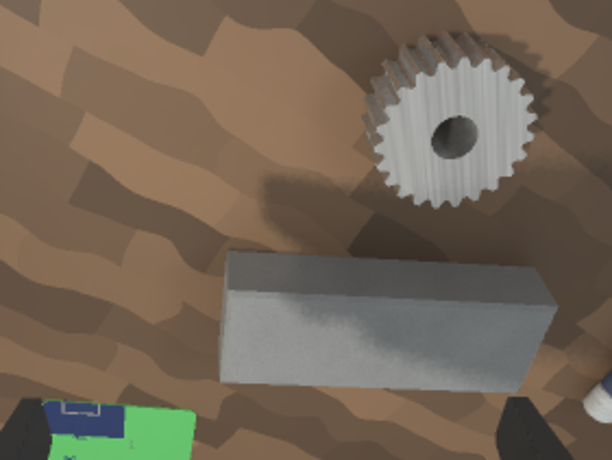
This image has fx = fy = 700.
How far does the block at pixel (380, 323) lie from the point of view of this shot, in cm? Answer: 20.2 cm.
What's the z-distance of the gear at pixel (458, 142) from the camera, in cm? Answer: 18.5 cm.
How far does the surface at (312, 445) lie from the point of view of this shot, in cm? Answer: 26.1 cm.
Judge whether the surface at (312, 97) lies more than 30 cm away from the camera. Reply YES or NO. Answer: NO.
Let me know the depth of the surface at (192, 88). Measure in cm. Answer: 18.1 cm.
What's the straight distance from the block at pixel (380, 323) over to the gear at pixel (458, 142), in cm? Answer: 5.4 cm.
